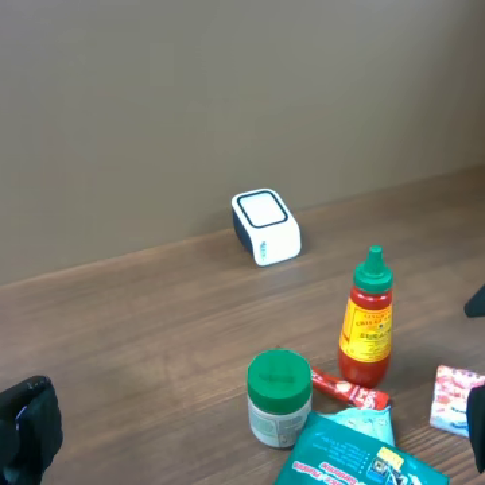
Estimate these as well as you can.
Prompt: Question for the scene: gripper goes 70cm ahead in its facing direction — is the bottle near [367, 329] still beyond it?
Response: No

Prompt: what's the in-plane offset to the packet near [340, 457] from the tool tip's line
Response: 6.3cm right, 27.5cm down

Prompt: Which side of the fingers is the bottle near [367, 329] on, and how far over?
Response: 10.4cm right

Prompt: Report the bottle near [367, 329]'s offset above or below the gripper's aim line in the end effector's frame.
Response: 21.8cm down

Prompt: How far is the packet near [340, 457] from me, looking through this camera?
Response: About 39.4cm

